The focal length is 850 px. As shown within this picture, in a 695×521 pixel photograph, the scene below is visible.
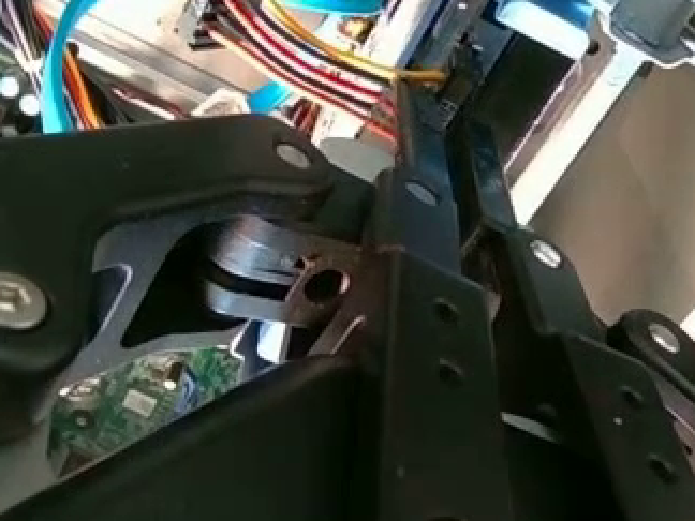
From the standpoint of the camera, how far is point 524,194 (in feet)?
0.56

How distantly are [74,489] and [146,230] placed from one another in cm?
3.3

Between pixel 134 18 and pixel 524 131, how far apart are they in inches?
7.85

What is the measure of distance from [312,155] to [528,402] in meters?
0.04

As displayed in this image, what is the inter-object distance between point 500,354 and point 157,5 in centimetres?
24.4

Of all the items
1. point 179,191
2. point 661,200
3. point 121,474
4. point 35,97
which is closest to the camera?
point 121,474

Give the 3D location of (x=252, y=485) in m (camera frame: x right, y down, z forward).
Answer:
(-0.008, 0.019, 0.073)

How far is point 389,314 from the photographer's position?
0.294ft

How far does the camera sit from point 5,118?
314mm

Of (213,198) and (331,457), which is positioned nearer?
(331,457)

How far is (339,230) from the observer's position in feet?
0.38

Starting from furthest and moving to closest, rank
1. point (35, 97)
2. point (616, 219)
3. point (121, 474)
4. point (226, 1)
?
point (35, 97), point (616, 219), point (226, 1), point (121, 474)

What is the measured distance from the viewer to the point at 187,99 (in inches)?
12.83

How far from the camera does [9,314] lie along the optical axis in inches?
2.85

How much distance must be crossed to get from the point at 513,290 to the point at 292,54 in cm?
6.6

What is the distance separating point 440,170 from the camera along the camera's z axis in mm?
132

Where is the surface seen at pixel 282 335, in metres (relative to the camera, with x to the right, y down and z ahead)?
(-0.009, 0.010, 0.119)

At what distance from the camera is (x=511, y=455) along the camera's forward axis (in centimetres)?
8.8

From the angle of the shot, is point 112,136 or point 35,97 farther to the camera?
point 35,97

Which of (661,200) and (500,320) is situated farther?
(661,200)

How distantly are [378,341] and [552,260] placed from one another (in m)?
0.05

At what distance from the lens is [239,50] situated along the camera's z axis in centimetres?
15.5

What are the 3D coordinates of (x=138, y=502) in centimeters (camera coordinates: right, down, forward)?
(-1.6, 1.9, 6.7)
